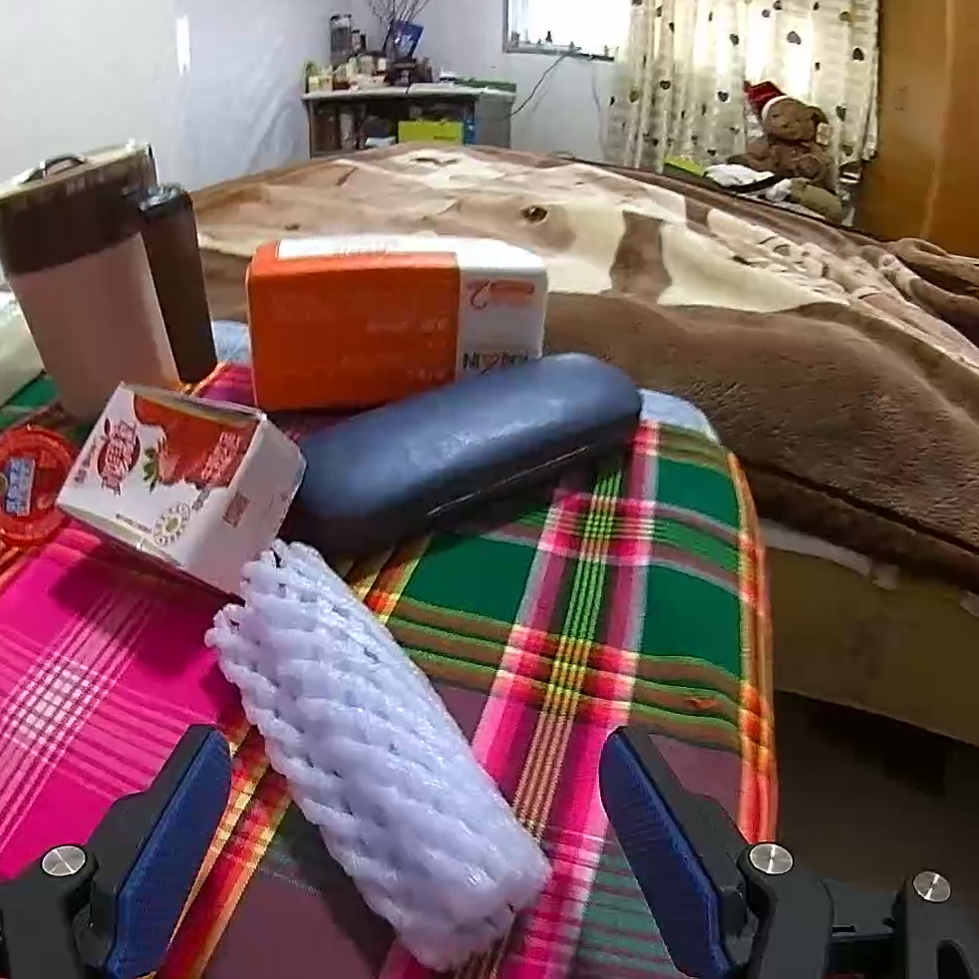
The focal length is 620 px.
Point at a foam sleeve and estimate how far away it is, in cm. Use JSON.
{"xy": [378, 751], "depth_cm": 12.1}
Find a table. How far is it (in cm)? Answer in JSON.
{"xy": [623, 617], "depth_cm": 18.2}
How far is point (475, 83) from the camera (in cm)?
185.8
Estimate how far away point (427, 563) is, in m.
0.201
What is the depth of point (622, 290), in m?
0.608
